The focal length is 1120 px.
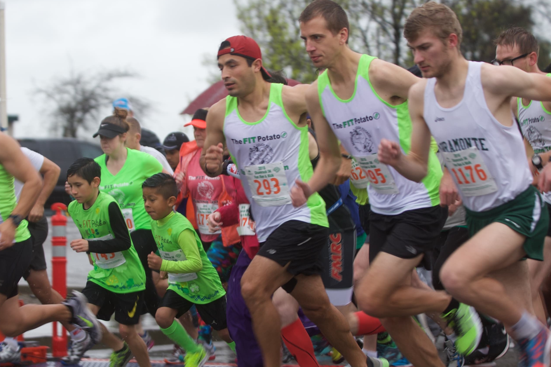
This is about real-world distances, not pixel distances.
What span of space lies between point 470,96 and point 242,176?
5.32ft

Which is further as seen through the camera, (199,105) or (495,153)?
(199,105)

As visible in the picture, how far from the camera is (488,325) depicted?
7879 mm

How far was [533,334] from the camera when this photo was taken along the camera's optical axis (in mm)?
5214

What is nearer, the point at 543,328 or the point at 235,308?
the point at 543,328

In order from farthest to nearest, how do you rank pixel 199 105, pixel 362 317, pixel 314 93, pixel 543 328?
1. pixel 199 105
2. pixel 362 317
3. pixel 314 93
4. pixel 543 328

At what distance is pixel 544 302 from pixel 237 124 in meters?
3.34

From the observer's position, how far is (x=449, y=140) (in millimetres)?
5430

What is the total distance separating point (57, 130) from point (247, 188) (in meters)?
44.1

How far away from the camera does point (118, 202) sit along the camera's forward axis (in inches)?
351

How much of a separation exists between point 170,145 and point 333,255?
13.2 feet

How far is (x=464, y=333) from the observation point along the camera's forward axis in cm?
697

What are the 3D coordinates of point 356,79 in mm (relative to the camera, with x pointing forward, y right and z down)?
(6019, 430, -554)

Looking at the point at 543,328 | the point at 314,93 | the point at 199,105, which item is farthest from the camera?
the point at 199,105

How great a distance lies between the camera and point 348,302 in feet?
23.8

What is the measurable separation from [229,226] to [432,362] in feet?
9.75

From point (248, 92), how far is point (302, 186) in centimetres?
73

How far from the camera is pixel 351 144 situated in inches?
241

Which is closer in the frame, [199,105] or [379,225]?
[379,225]

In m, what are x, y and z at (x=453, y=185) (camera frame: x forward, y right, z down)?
(5.71, 0.90, 0.01)

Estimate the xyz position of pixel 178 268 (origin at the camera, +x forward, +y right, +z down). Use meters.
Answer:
(7.90, -0.69, 0.60)

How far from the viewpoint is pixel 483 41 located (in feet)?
113

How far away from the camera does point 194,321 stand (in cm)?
972
